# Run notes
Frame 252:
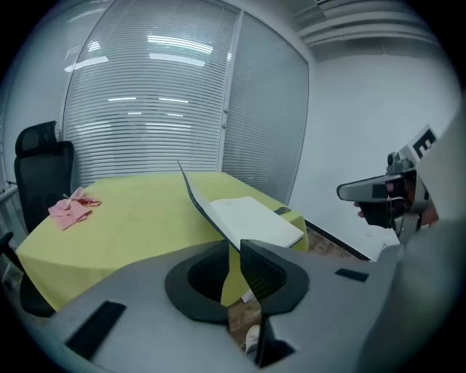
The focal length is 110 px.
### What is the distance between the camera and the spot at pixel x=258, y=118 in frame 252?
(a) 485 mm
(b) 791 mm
b

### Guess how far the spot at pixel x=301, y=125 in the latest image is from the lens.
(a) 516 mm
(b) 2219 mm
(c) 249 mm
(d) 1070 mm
d

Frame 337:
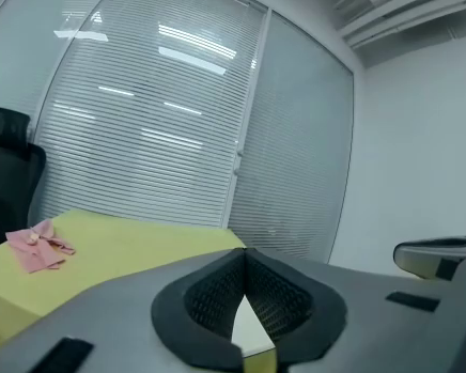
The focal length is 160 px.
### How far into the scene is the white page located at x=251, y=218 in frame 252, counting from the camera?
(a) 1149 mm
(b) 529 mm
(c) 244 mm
c

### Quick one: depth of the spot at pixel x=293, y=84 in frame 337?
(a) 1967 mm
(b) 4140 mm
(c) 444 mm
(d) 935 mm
d

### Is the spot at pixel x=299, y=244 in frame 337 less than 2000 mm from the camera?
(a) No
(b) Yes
b

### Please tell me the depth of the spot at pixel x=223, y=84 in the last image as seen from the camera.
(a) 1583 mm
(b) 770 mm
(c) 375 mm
b

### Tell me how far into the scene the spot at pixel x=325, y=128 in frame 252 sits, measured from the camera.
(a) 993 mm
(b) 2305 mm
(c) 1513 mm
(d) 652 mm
a

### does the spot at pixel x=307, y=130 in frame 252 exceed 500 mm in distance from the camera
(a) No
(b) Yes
b

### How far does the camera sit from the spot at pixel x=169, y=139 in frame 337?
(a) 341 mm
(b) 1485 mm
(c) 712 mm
c

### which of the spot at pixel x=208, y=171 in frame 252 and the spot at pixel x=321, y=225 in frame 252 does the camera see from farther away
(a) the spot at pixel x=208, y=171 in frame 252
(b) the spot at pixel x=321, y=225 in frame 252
b

